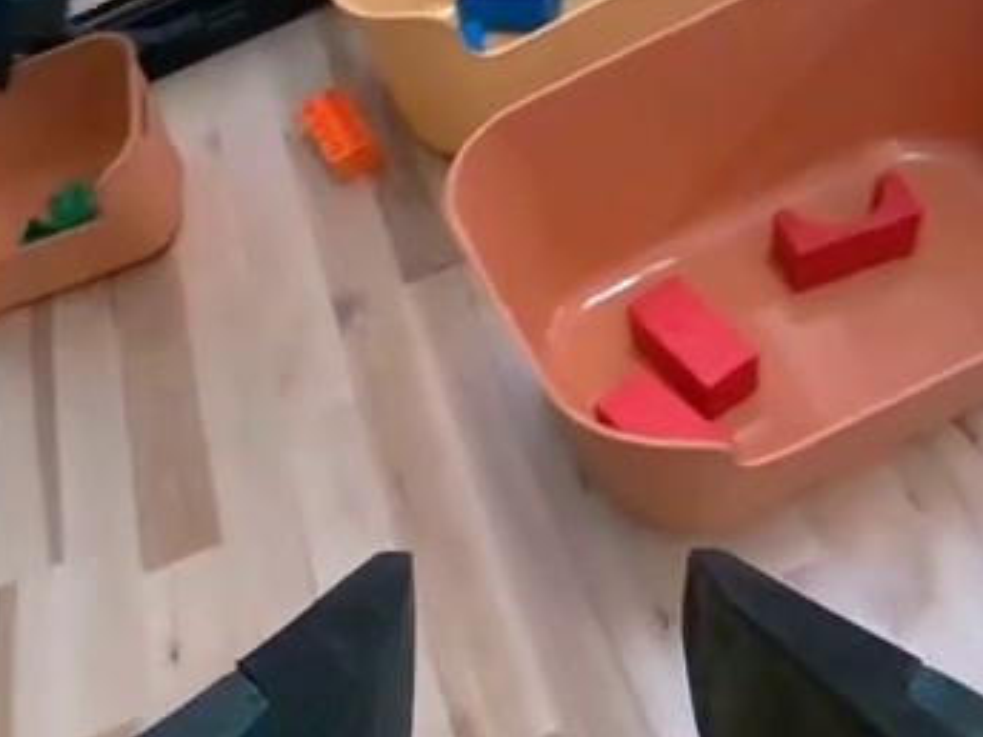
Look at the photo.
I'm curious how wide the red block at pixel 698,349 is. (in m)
Somewhere near 0.037 metres.
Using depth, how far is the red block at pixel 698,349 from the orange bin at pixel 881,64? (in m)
That's roughly 0.171 metres.
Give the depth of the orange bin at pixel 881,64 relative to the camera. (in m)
I'd estimate 0.440 metres.
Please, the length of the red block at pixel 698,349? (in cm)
My estimate is 6.8 centimetres.
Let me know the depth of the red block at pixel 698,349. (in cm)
Around 41.6 centimetres.
